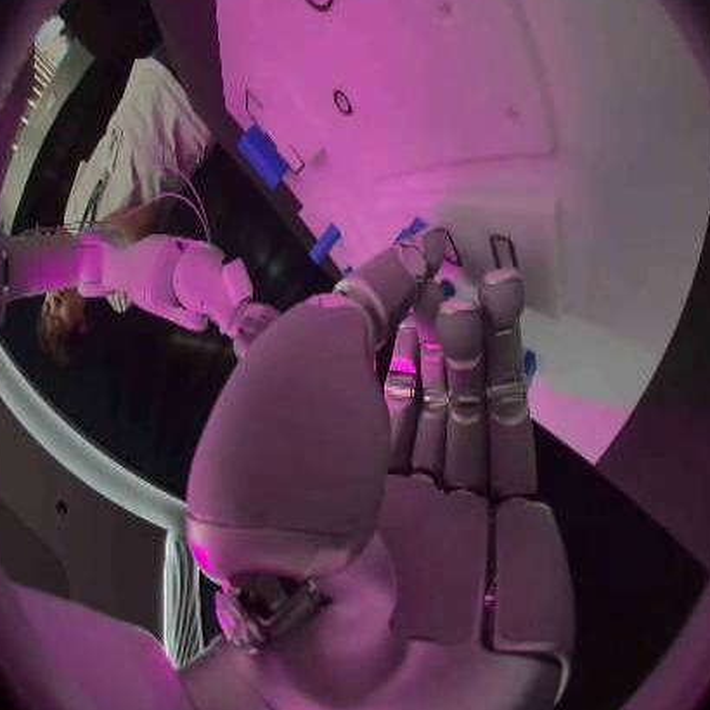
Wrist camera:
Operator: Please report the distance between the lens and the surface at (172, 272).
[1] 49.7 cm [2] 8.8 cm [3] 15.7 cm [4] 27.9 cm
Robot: 4
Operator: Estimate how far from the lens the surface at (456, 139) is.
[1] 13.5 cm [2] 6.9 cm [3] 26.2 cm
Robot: 2
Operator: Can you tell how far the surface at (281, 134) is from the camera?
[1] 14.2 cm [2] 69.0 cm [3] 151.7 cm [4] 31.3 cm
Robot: 1
